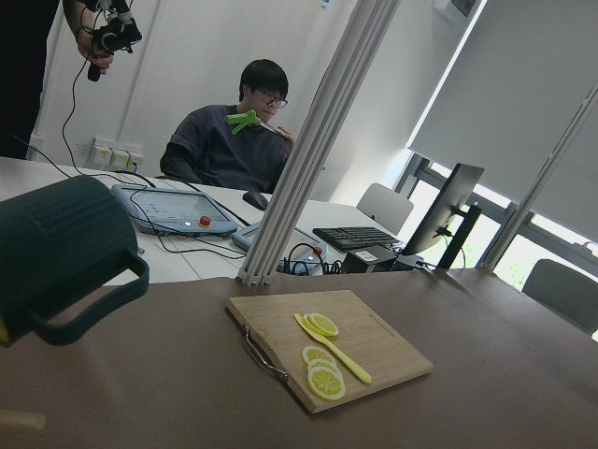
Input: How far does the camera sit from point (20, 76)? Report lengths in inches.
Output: around 50.6 in
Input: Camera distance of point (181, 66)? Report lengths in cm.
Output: around 254.0 cm
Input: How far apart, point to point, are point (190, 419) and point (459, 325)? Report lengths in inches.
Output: around 30.7 in
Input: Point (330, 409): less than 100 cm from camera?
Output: yes
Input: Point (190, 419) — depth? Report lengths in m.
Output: around 0.498 m
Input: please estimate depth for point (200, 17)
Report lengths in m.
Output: around 2.447 m
